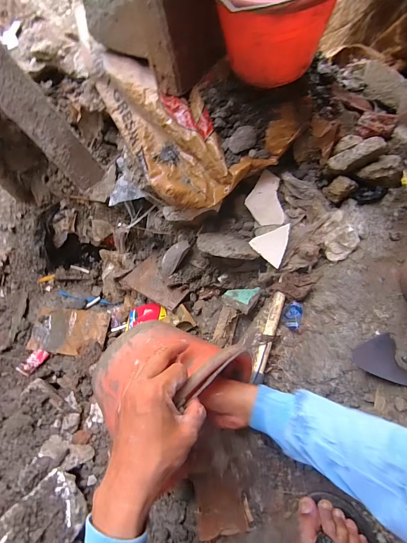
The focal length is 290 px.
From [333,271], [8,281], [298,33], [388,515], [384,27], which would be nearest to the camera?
[388,515]

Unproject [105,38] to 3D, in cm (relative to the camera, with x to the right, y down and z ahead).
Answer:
(-21.2, -50.7, 63.4)

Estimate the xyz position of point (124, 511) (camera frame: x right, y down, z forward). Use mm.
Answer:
(-66, 202, 245)

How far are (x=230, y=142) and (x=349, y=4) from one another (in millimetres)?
1109

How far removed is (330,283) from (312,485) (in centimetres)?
33.3

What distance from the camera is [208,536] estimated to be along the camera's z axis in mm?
462

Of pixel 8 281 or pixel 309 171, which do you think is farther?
pixel 8 281

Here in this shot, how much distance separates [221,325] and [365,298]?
0.923ft

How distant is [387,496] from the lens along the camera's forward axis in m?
0.286

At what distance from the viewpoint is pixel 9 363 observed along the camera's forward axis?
2.697 feet

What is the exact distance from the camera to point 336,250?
0.569 m

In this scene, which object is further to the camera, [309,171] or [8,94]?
[309,171]

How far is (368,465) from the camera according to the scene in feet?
0.999

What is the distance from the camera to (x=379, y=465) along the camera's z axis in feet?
0.985

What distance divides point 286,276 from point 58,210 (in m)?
0.673

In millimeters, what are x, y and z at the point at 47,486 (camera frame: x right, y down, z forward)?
(-277, 381, 518)

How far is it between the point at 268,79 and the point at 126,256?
561 millimetres

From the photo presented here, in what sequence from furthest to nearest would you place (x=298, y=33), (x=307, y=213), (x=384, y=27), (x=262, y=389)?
(x=384, y=27), (x=307, y=213), (x=298, y=33), (x=262, y=389)

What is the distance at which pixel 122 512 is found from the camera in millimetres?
245

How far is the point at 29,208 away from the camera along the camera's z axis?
95.5 cm

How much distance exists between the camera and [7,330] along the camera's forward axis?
91.5 cm

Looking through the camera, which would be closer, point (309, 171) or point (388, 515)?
point (388, 515)

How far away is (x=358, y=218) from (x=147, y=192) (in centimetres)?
48.9
